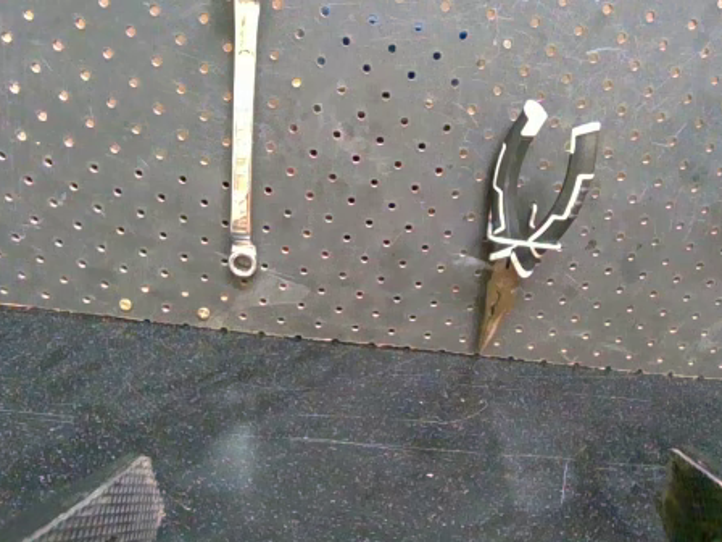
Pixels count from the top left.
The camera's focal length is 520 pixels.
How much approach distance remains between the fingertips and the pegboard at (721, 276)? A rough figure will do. About 27 cm
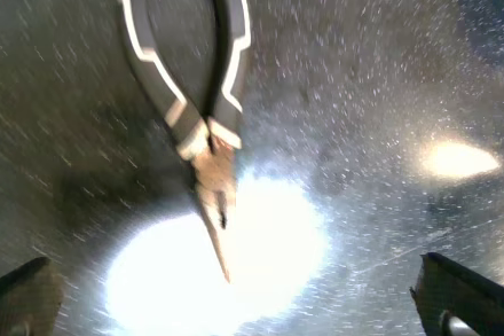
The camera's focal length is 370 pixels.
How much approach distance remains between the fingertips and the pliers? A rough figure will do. About 8 cm
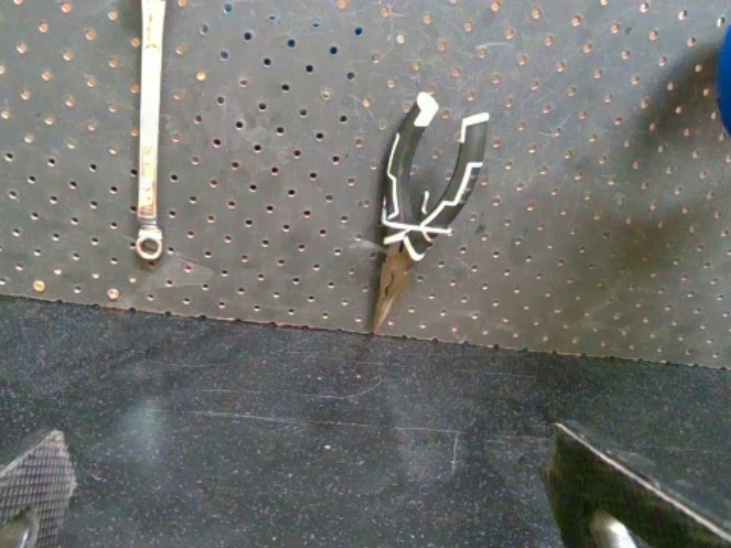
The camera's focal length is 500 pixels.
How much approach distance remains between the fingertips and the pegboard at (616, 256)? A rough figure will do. About 28 cm
